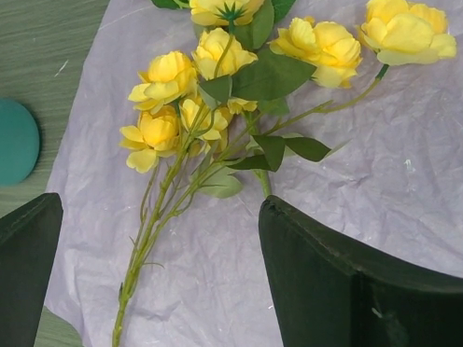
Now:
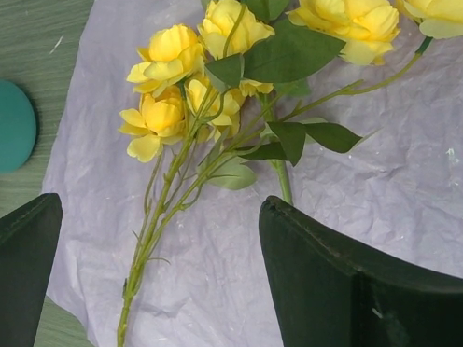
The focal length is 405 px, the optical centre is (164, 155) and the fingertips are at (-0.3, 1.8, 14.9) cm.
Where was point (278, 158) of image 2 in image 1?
[262, 168]
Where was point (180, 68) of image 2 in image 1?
[176, 88]
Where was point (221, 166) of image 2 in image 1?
[211, 176]
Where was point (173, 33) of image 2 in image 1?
[170, 58]
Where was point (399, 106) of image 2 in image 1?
[365, 124]
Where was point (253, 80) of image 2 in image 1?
[240, 98]
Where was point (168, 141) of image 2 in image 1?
[163, 155]
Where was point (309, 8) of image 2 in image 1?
[286, 39]
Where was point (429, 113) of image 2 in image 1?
[389, 129]
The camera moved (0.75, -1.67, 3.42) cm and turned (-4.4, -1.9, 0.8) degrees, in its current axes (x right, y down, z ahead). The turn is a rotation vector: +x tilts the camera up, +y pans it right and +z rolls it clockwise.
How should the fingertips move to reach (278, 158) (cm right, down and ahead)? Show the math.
Same point in image 1: (262, 168)
Lens distortion: small
Corrected for the turn = (262, 168) rotated by (4.4, 1.9, -0.8) degrees = (276, 135)
Disparity in y = 135 - 158 = -23 px
Pixels from centre = 135 - 155 = -20 px
Depth = (focal length × move down - pixels from centre × move ahead) / disparity = (405 × (-1.67) - (-20) × 3.42) / (-23) = (-676.35 - (-68.4)) / (-23) = -607.95 / (-23) = 26.4 cm
Right of the camera = (x - centre x) × depth / focal length = (278 - 164) × 26.4 / 405 = 7.4 cm
Down from the camera = (y - centre y) × depth / focal length = (158 - 155) × 26.4 / 405 = 0.2 cm
Offset = (right, down, depth) - fingertips = (7.4, 0.2, 26.4) - (-0.3, 1.8, 14.9) = (7.7, -1.6, 11.5) cm
Is that point where the fingertips would close? no
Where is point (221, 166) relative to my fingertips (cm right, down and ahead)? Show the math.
Same point in image 1: (211, 176)
Lens distortion: small
Corrected for the turn = (211, 176) rotated by (4.4, 1.9, -0.8) degrees = (225, 144)
Disparity in y = 144 - 166 = -22 px
Pixels from centre = 144 - 155 = -11 px
Depth = (focal length × move down - pixels from centre × move ahead) / disparity = (405 × (-1.67) - (-11) × 3.42) / (-22) = (-676.35 - (-37.62)) / (-22) = -638.73 / (-22) = 29.0 cm
Right of the camera = (x - centre x) × depth / focal length = (221 - 164) × 29.0 / 405 = 4.1 cm
Down from the camera = (y - centre y) × depth / focal length = (166 - 155) × 29.0 / 405 = 0.8 cm
Offset = (right, down, depth) - fingertips = (4.1, 0.8, 29.0) - (-0.3, 1.8, 14.9) = (4.4, -1.0, 14.1) cm
Is that point where the fingertips would close? no
